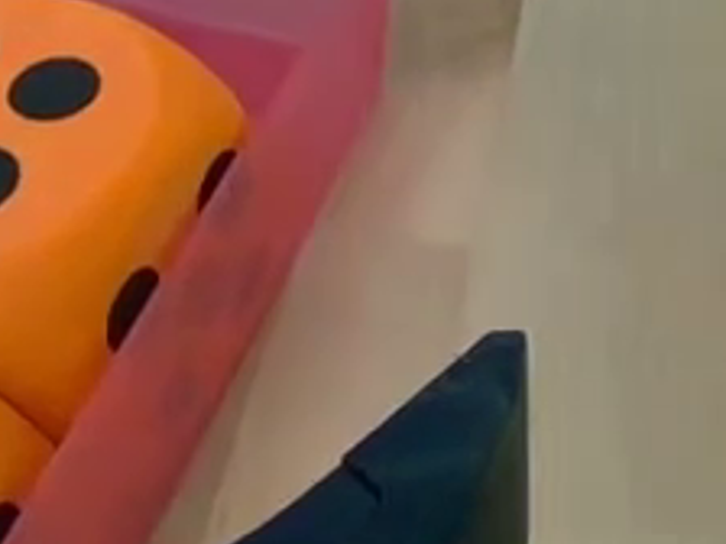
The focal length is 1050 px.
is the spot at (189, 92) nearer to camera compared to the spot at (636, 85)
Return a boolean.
true
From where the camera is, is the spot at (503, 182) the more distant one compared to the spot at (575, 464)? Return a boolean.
true
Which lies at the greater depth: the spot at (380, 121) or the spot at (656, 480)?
spot at (380, 121)
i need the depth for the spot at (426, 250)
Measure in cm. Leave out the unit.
30.3
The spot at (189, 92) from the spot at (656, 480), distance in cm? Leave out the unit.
14.1
